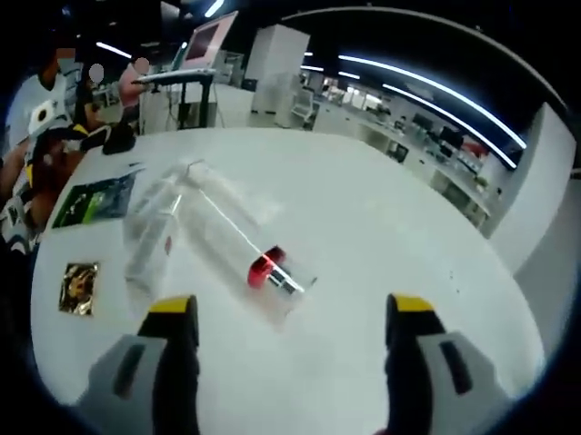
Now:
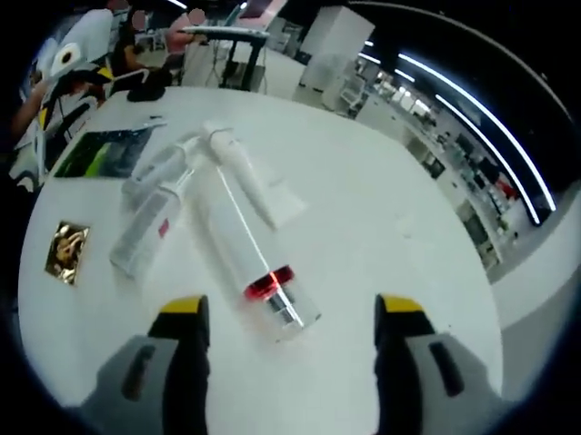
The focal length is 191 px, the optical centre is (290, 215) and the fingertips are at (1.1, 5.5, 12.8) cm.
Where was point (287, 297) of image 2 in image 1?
[283, 270]
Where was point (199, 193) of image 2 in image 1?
[192, 212]
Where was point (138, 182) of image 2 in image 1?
[137, 213]
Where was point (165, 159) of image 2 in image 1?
[156, 192]
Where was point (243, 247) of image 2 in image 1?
[236, 242]
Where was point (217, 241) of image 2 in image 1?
[214, 245]
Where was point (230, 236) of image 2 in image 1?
[224, 237]
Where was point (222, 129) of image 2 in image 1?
[196, 161]
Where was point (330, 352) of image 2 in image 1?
[337, 316]
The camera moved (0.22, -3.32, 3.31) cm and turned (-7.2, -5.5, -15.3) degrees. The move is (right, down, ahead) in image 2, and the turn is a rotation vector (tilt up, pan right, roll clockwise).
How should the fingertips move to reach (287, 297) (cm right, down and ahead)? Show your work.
Same point in image 1: (283, 270)
Lens distortion: small
With the camera's turn undone = (283, 270) rotated by (7.2, 5.5, 15.3) degrees = (290, 244)
Shift in y = 244 − 297 = -53 px
Pixels from centre = 244 − 215 = 29 px
Depth = (focal length × move down − pixels from centre × move ahead) / shift = (191 × (-3.32) − 29 × 3.31) / (-53) = (-634.12 − 95.99) / (-53) = -730.11 / (-53) = 13.8 cm
Right of the camera ≈ -0.2 cm
Down from the camera ≈ 6.3 cm
Offset = (right, down, depth) − fingertips = (-0.2, 6.3, 13.8) − (1.1, 5.5, 12.8) = (-1.3, 0.8, 1.0) cm
Would the fingertips close on that exact spot? maybe
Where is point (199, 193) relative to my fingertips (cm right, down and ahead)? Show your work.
Same point in image 1: (192, 212)
Lens distortion: small
With the camera's turn undone = (192, 212) rotated by (7.2, 5.5, 15.3) degrees = (220, 166)
Shift in y = 166 − 193 = -27 px
Pixels from centre = 166 − 215 = -49 px
Depth = (focal length × move down − pixels from centre × move ahead) / shift = (191 × (-3.32) − (-49) × 3.31) / (-27) = (-634.12 − (-162.19)) / (-27) = -471.93 / (-27) = 17.5 cm
Right of the camera ≈ -9.0 cm
Down from the camera ≈ -2.2 cm
Offset = (right, down, depth) − fingertips = (-9.0, -2.2, 17.5) − (1.1, 5.5, 12.8) = (-10.1, -7.7, 4.7) cm
Would the fingertips close on that exact spot? no
